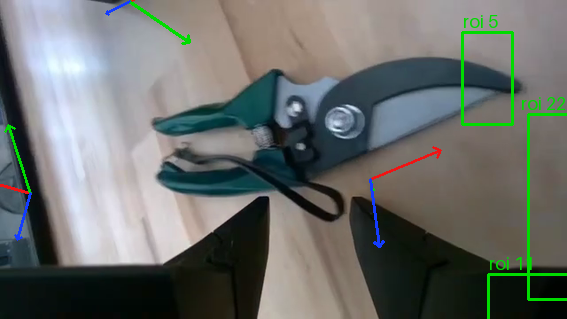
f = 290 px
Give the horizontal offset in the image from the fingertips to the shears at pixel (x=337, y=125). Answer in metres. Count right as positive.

0.008

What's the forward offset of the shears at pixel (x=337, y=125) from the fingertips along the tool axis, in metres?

0.005

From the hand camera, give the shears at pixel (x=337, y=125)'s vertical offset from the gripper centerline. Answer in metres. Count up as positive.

0.032

